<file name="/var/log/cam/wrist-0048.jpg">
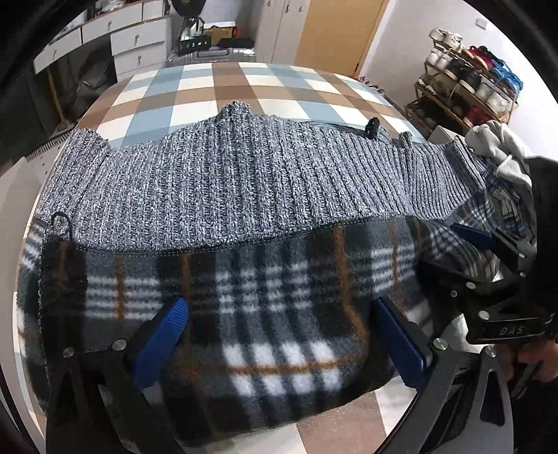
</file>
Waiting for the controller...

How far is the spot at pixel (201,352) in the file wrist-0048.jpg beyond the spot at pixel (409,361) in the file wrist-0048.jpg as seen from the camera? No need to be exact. Close to 21 mm.
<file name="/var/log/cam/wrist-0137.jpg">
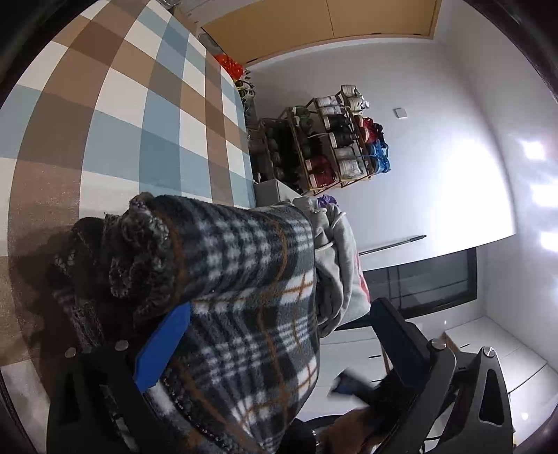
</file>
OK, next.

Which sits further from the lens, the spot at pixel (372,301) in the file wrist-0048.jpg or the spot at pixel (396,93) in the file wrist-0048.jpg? The spot at pixel (396,93) in the file wrist-0048.jpg is the farther one.
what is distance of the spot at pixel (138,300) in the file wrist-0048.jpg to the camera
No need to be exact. Approximately 93 mm.
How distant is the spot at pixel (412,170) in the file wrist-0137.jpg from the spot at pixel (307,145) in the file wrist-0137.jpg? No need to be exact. Best guess: 828 mm.
